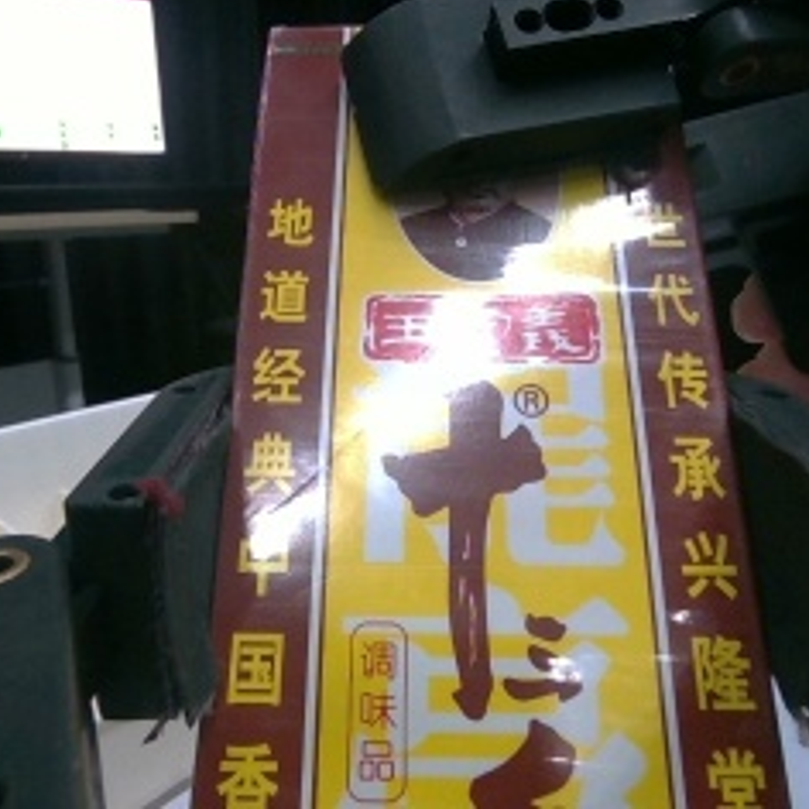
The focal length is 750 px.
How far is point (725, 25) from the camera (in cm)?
8.4
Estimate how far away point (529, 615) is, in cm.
7.1
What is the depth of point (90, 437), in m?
0.330
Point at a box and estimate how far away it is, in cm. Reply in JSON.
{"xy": [488, 642], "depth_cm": 7.1}
